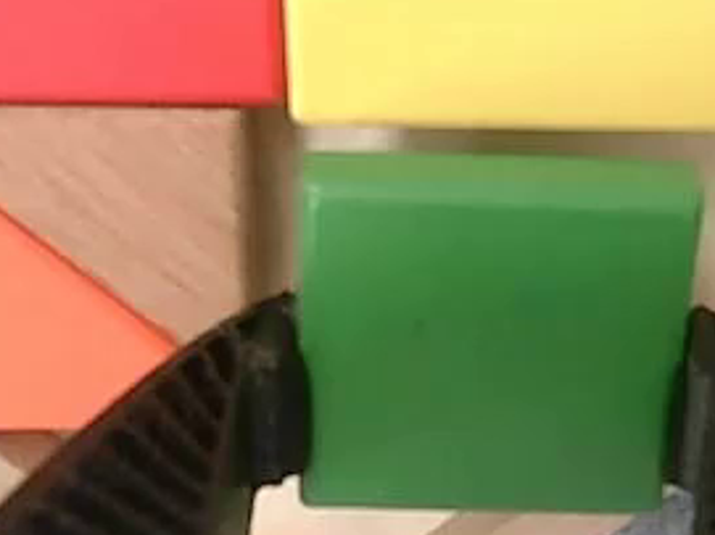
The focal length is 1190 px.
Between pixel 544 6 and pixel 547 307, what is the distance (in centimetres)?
2.8

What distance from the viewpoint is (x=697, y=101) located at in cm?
11.5

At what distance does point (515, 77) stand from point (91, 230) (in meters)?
0.047

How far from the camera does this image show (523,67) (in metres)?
0.113

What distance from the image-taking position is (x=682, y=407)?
0.117 meters

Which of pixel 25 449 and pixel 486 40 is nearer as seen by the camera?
pixel 486 40

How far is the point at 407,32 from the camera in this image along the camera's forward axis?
0.112 meters

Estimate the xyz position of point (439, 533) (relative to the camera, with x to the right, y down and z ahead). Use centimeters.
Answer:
(1.0, 3.3, 15.5)

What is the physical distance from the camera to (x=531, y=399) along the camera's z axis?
0.386 feet

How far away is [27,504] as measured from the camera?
0.320ft

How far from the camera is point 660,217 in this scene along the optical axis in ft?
0.357

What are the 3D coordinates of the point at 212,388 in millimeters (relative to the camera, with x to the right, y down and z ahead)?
(-13, 11, 112)

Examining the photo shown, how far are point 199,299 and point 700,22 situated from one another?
6.0cm

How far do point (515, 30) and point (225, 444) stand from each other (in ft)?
0.151

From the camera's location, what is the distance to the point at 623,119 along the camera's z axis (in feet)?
0.380
